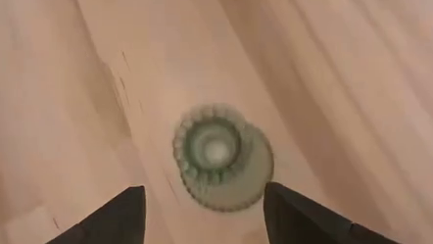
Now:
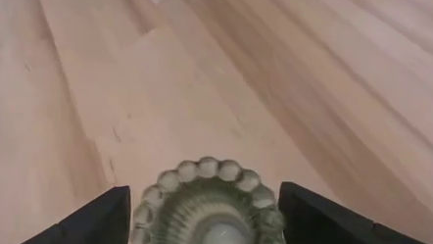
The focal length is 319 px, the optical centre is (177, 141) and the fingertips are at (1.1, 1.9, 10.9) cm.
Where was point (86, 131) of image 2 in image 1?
[100, 54]
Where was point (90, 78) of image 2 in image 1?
[100, 6]
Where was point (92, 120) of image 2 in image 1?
[104, 45]
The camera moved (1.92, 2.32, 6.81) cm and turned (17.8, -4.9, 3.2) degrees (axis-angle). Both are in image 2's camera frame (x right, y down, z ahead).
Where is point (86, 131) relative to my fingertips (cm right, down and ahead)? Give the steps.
In image 1: (100, 54)
Lens distortion: small
Without the rotation = (100, 54) rotated by (-17.8, 4.9, -3.2) degrees = (129, 159)
Disparity in x = 129 − 86 = 43 px
Pixels from centre = 129 − 177 = -48 px
Depth = (focal length × move right − pixels from centre × move ahead) ÷ disparity = (319 × 1.92 − (-48) × 6.81) ÷ 43 = (612.48 − (-326.88)) ÷ 43 = 939.36 ÷ 43 = 21.8 cm
Right of the camera = (x − centre x) × depth ÷ focal length = (86 − 177) × 21.8 ÷ 319 = -6.2 cm
Down from the camera = (y − centre y) × depth ÷ focal length = (131 − 141) × 21.8 ÷ 319 = -0.7 cm
From the fingertips = (right, down, depth) − fingertips = (-6.2, -0.7, 21.8) − (1.1, 1.9, 10.9) = (-7.3, -2.6, 10.9) cm
Between the fingers? no
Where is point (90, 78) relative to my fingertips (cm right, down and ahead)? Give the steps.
In image 1: (100, 6)
Lens distortion: small
Without the rotation = (100, 6) rotated by (-17.8, 4.9, -3.2) degrees = (129, 117)
Disparity in x = 129 − 90 = 39 px
Pixels from centre = 129 − 177 = -48 px
Depth = (focal length × move right − pixels from centre × move ahead) ÷ disparity = (319 × 1.92 − (-48) × 6.81) ÷ 39 = (612.48 − (-326.88)) ÷ 39 = 939.36 ÷ 39 = 24.1 cm
Right of the camera = (x − centre x) × depth ÷ focal length = (90 − 177) × 24.1 ÷ 319 = -6.6 cm
Down from the camera = (y − centre y) × depth ÷ focal length = (78 − 141) × 24.1 ÷ 319 = -4.8 cm
From the fingertips = (right, down, depth) − fingertips = (-6.6, -4.8, 24.1) − (1.1, 1.9, 10.9) = (-7.7, -6.7, 13.2) cm
Between the fingers? no
